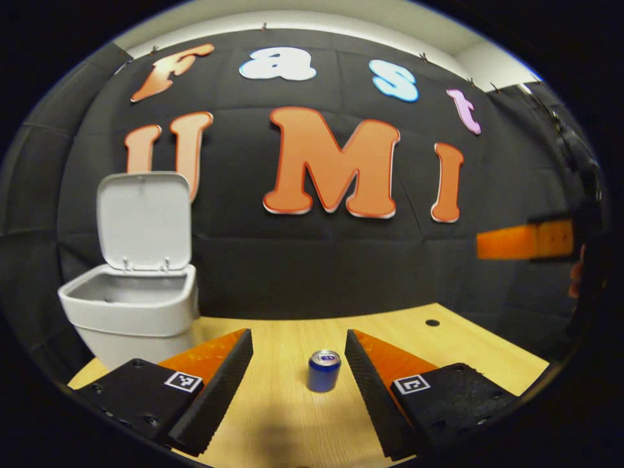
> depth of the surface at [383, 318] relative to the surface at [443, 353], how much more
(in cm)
24.8 cm
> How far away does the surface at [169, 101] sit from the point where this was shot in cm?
43.9 cm
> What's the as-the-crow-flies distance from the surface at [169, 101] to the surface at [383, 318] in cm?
116.2 cm
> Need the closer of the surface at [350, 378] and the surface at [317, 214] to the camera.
The surface at [350, 378]
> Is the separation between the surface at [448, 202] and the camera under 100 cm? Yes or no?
Yes
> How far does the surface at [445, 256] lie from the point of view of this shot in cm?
68.0 cm
